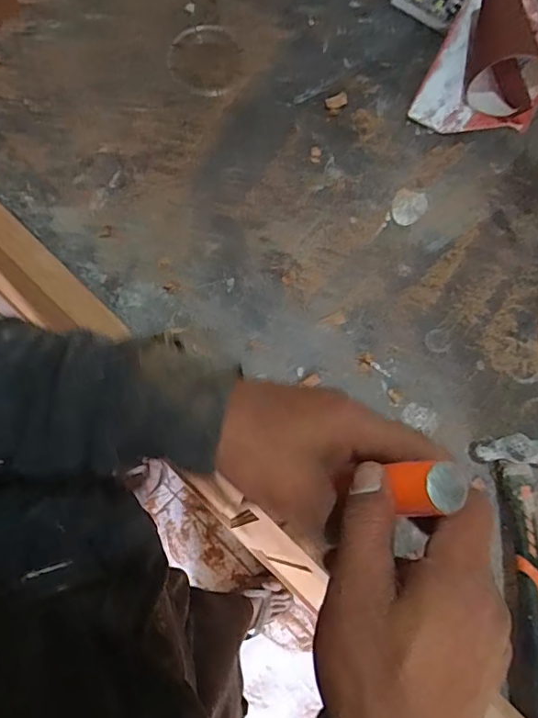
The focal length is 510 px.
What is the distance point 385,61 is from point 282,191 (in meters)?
0.222

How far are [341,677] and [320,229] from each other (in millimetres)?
486

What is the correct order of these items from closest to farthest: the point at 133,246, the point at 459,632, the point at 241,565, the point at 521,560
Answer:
the point at 459,632
the point at 521,560
the point at 133,246
the point at 241,565

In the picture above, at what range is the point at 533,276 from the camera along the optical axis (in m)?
0.594

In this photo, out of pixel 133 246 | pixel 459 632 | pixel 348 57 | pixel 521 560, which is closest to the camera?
pixel 459 632

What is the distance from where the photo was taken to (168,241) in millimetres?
586

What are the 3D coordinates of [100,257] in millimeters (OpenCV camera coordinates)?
(-191, -114, 580)

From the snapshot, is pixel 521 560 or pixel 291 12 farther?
pixel 291 12

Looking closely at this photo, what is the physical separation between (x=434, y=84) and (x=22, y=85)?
500mm

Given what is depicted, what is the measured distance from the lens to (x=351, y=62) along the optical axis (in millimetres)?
661

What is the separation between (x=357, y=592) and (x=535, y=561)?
0.361 metres

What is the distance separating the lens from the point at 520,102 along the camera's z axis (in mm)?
608

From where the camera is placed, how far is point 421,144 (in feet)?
2.065

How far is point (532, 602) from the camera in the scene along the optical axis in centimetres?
46.0

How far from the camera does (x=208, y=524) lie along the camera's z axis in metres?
1.269

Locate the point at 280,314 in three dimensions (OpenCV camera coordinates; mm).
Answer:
(12, -49, 571)

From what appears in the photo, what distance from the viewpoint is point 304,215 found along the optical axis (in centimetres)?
59.9

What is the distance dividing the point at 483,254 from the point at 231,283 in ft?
0.947

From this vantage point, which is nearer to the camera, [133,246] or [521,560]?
[521,560]

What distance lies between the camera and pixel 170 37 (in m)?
0.658

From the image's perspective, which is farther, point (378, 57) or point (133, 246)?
point (378, 57)

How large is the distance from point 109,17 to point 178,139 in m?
0.199

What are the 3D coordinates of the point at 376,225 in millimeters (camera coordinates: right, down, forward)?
(123, -152, 599)
